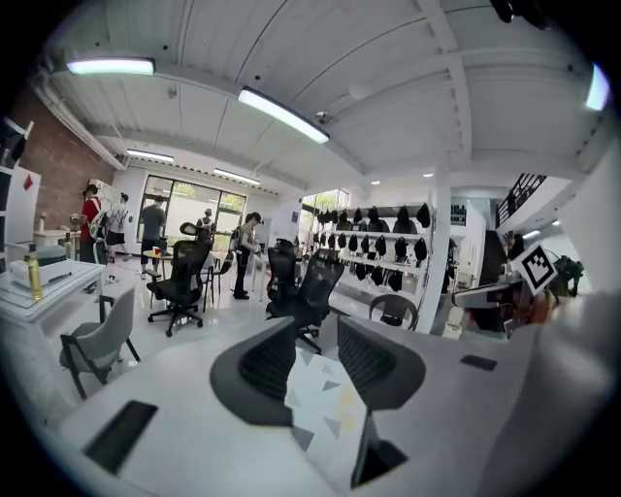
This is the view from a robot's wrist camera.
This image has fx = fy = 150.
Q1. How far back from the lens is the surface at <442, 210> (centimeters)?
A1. 168.6 cm.

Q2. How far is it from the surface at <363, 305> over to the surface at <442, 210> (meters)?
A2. 2.039 m.

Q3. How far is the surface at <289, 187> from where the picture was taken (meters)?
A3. 4.052 m.

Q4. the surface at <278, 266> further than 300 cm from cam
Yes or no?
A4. No.

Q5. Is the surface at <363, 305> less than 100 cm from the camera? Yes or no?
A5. No.

